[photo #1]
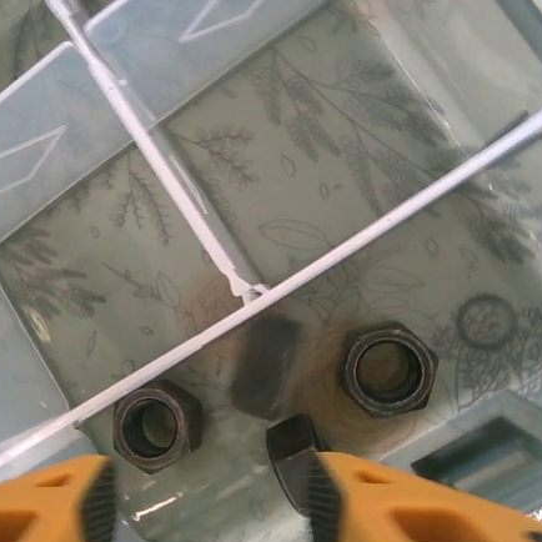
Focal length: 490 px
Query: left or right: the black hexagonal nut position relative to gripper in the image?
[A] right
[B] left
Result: B
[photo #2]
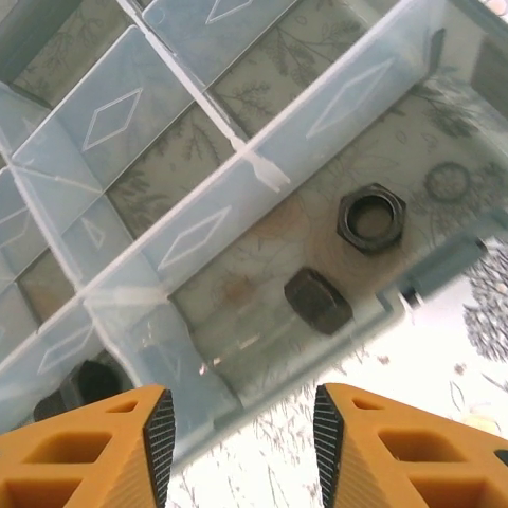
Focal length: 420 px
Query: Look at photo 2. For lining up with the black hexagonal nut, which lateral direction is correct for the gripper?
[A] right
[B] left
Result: A
